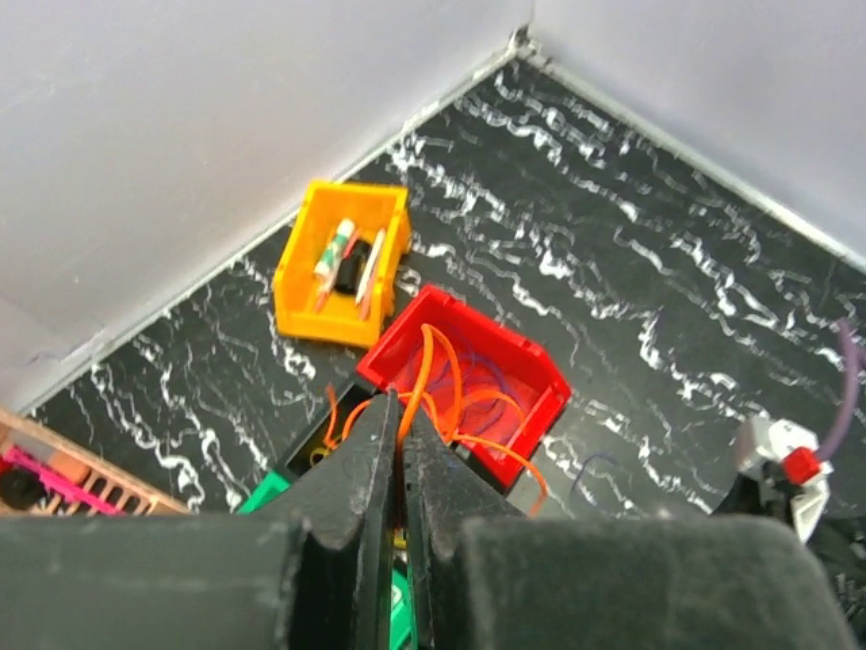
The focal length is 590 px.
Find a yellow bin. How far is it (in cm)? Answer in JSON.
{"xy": [368, 203], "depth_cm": 69.8}
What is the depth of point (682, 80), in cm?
72.7
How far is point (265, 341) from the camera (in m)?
0.694
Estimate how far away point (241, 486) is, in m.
0.622
